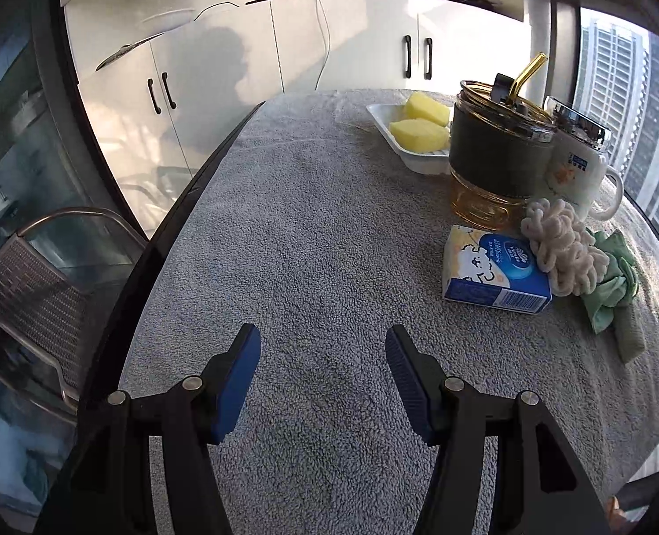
Q1. Calculate the distance from the spot at pixel x=370, y=215 to the blue tissue pack seen at x=496, y=273. Reply in plain English.
A1. roughly 4.5 inches

Q2. Find the distance between the blue tissue pack seen at x=496, y=273 and the camera. Reply in plain English.
A2. Roughly 5.6 inches.

Q3. camera to the spot at pixel x=373, y=45 distance pls
Reply in plain English.
A3. Roughly 20.8 inches from the viewpoint.

Q4. Let me know the depth of the spot at pixel x=141, y=201. Reply in plain English.
A4. Close to 35.9 inches.

